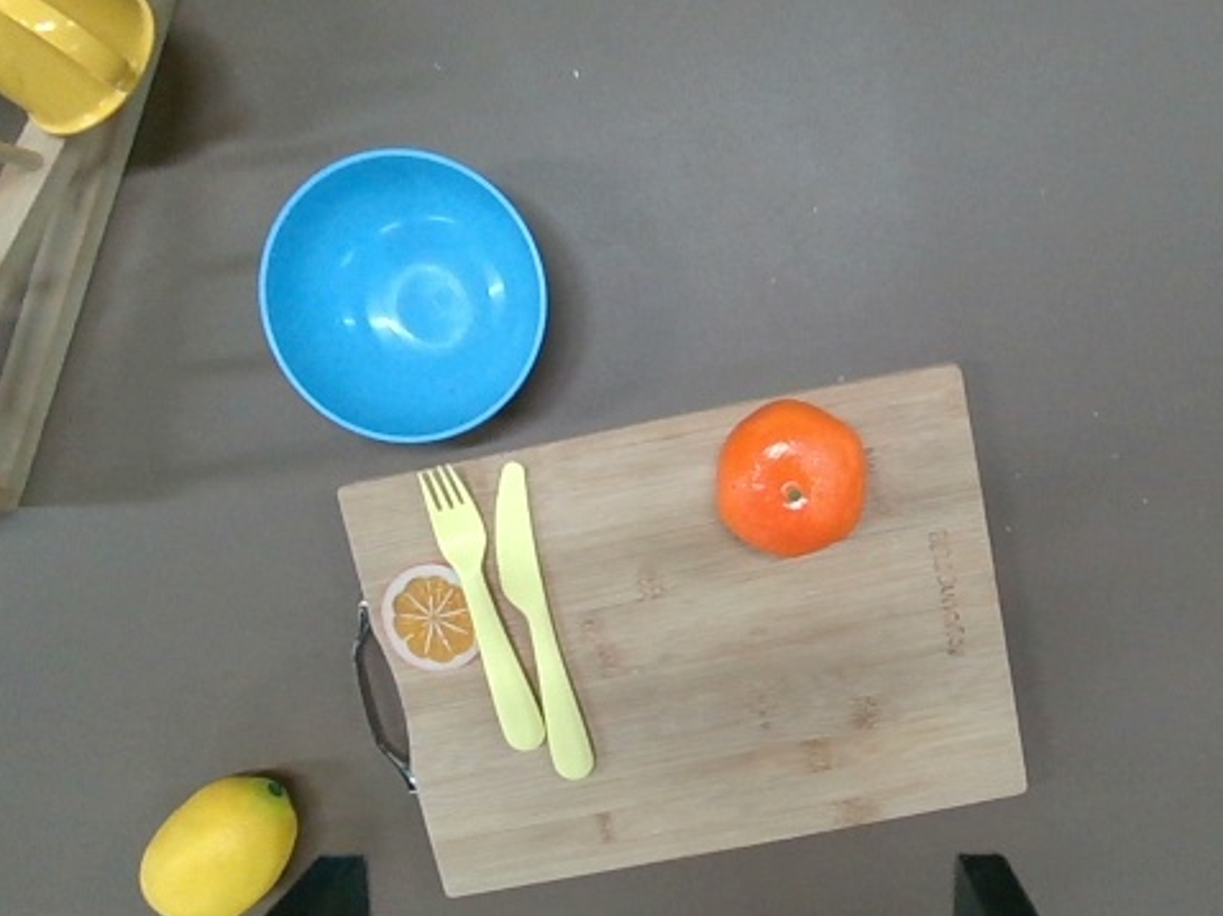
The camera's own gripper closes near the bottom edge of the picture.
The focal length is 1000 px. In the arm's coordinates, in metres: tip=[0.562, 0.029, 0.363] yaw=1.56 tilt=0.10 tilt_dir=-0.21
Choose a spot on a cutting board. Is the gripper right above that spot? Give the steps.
Cutting board: at (766, 697)
Spot straight below the gripper: (718, 511)
Gap right in the picture ≈ 0.021 m
Gap up in the picture ≈ -0.110 m
Picture right, in the arm's axes = (cos(yaw), sin(yaw)) = (cos(1.56), sin(1.56)) = (0.011, 1.000)
Picture up, in the arm's axes = (-sin(yaw), cos(yaw)) = (-1.000, 0.011)
Move = gap right × picture right + gap up × picture up = 0.021 × (0.011, 1.000) + (-0.110) × (-1.000, 0.011) = (0.110, 0.020) m
Goal = tip + move = (0.562, 0.029) + (0.110, 0.020) = (0.672, 0.049) m
Distance to move = √(0.110² + 0.020²) = 0.112 m
Lined up (within 0.02 m)? 0.112 ≥ 0.02, so no
